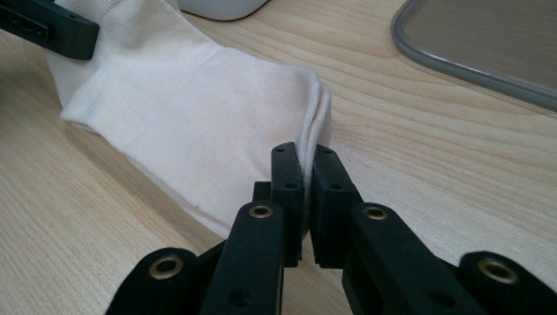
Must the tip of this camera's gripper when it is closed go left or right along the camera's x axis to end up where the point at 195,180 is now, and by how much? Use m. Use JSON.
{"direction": "left", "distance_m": 0.041}

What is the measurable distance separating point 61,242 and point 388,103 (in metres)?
0.183

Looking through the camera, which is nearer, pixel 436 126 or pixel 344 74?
pixel 436 126

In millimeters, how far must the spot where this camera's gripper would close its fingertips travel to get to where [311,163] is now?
20

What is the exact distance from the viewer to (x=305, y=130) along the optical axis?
0.099m

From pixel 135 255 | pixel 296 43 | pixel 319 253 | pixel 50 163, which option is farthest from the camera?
pixel 296 43

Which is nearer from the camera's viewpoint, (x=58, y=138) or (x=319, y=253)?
(x=319, y=253)

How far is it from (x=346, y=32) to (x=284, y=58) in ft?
0.160

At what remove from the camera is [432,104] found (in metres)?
0.156

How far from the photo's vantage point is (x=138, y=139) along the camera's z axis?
130 millimetres

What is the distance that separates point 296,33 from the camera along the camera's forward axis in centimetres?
20.4

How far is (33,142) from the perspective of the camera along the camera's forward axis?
0.175 metres

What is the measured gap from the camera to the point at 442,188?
130mm

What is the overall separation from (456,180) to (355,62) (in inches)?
3.67

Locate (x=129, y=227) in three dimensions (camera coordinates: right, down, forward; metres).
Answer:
(-0.071, 0.034, 0.137)

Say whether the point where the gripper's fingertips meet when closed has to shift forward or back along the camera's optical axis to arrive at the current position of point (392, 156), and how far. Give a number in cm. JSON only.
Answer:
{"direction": "forward", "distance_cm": 2.9}

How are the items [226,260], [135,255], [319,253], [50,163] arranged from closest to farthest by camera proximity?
[226,260], [319,253], [135,255], [50,163]

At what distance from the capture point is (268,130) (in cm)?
11.7

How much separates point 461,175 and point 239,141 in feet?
0.338

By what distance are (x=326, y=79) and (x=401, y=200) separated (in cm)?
8.6

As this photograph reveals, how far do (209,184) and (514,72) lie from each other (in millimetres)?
176

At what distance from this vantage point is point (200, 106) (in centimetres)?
13.4

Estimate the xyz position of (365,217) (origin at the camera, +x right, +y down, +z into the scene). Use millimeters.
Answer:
(21, 14, 68)

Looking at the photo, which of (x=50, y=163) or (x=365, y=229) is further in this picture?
(x=50, y=163)

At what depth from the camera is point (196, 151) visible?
0.392ft

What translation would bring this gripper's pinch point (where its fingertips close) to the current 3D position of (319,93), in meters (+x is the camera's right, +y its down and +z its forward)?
(0.007, -0.030, -0.008)

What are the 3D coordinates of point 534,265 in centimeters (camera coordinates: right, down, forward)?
(9.8, 4.2, 10.9)
